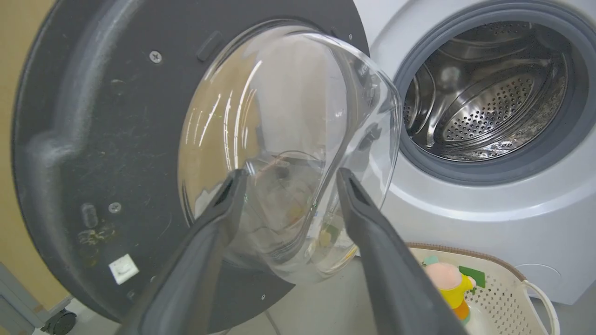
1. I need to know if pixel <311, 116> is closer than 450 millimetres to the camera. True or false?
True
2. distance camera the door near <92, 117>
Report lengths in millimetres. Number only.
141
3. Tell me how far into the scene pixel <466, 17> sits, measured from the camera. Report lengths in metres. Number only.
0.368
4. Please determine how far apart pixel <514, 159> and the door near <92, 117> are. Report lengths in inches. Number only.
25.7
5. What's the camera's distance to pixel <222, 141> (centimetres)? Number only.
19.8
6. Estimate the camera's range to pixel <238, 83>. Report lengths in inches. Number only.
7.8
